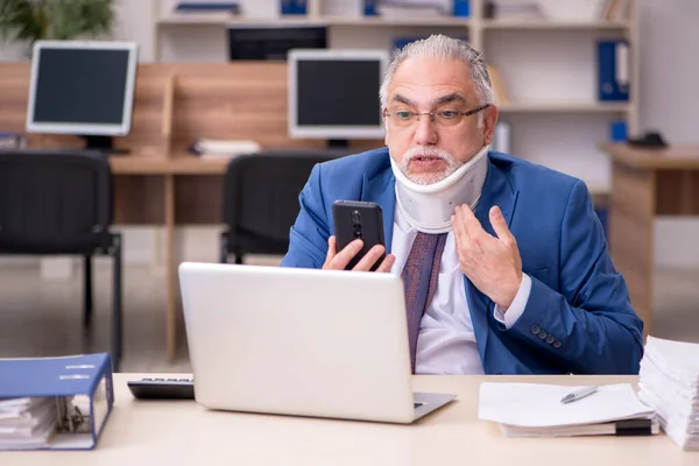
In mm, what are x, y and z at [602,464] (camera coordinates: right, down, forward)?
(279, 255, 1246)

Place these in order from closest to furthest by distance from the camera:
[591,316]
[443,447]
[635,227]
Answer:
[443,447] → [591,316] → [635,227]

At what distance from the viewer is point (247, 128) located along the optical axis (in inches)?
184

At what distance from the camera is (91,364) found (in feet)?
4.71

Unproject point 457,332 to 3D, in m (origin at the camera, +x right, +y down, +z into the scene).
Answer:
(0.18, 0.16, 1.87)

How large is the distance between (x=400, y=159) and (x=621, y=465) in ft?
2.56

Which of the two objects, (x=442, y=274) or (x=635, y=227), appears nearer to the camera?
(x=442, y=274)

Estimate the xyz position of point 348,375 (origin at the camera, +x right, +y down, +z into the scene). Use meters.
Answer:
(0.00, 0.17, 1.35)

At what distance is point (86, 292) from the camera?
4.93 meters

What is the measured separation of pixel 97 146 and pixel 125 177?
19 cm

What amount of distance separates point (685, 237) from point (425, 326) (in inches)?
193

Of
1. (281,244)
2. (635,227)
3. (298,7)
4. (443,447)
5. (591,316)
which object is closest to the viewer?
(443,447)

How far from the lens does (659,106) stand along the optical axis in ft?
20.8

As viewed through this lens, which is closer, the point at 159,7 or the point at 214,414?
the point at 214,414

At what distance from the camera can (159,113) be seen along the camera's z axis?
15.2 ft

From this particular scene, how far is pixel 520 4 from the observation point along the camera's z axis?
621cm

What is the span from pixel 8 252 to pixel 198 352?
276cm

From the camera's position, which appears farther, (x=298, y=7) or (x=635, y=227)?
(x=298, y=7)

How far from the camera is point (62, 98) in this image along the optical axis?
458 centimetres

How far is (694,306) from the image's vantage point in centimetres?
536

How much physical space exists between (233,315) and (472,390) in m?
0.37

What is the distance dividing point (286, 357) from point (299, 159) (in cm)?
244

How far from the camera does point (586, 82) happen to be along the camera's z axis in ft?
21.0
